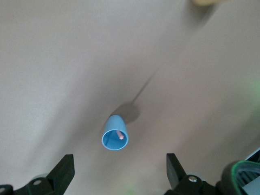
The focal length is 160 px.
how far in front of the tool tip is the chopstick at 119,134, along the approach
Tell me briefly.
About 32.6 centimetres, forward only.

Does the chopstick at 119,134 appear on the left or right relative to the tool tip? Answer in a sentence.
It's left for the chopstick at 119,134.

